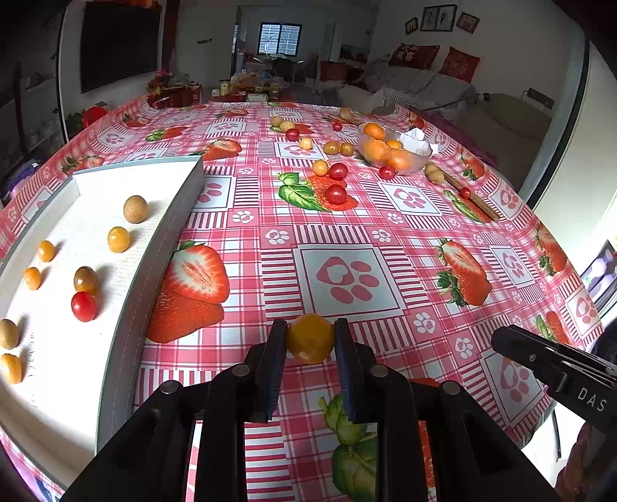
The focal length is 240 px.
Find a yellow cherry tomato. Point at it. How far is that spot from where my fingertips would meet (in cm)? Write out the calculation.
Where the fingertips would meet: at (310, 326), depth ~ 13.1 cm
Yellow cherry tomato: at (309, 339), depth ~ 10.9 cm
Ahead = object depth - fingertip depth = 10.9 - 13.1 = -2.2 cm
Right of the fingertips ~ 0.0 cm
Down from the fingertips ~ 0.1 cm
Distance = sqrt(ahead**2 + right**2 + down**2) = sqrt((-2.2)**2 + 0.0**2 + 0.1**2) = 2.2 cm
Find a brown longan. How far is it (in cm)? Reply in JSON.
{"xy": [135, 208], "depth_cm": 16.3}
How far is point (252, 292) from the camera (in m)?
0.158
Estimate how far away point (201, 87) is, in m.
2.920
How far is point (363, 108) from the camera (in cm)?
146.0
